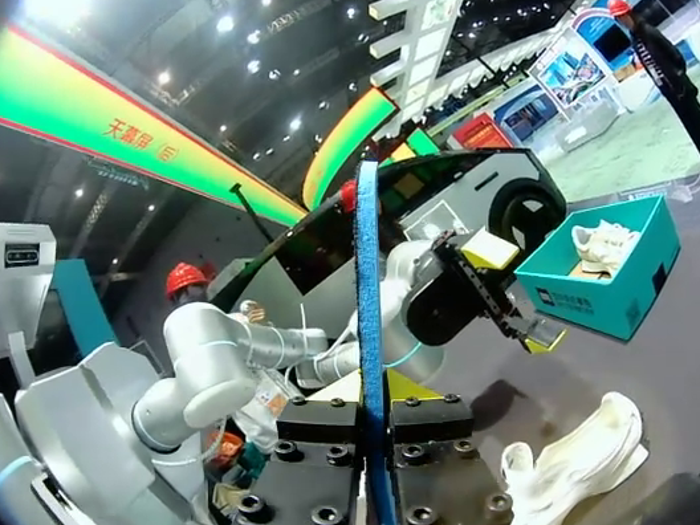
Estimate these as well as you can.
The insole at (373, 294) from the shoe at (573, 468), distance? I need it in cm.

My estimate is 37.6 centimetres.

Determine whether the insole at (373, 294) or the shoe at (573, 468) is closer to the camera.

Pretty sure it's the insole.

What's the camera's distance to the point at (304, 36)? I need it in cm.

Close to 428.0 centimetres.

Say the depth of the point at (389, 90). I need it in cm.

Its depth is about 650.0 centimetres.

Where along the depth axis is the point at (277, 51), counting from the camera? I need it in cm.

That's 430.8 centimetres.

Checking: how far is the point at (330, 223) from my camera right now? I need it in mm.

Maybe 2804 millimetres.

